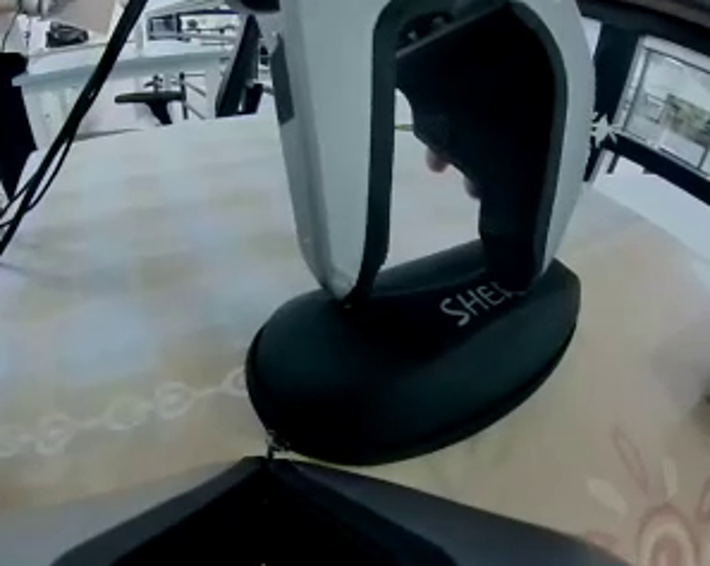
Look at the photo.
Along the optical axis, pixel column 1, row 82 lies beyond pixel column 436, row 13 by 74.4 cm.
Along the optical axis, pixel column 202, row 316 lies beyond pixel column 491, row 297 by 2.5 cm.
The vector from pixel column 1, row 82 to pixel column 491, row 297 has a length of 172.1 cm.
